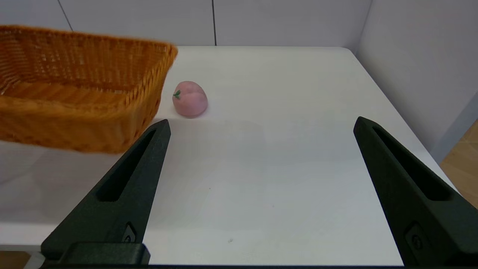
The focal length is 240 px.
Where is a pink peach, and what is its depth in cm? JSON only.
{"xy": [188, 98], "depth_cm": 40.3}
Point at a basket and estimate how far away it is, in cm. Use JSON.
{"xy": [75, 75], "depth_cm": 39.5}
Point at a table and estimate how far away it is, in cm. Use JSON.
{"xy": [280, 168], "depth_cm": 33.1}
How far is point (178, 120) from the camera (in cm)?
41.6
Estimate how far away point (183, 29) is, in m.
0.647
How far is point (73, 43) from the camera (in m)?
0.366
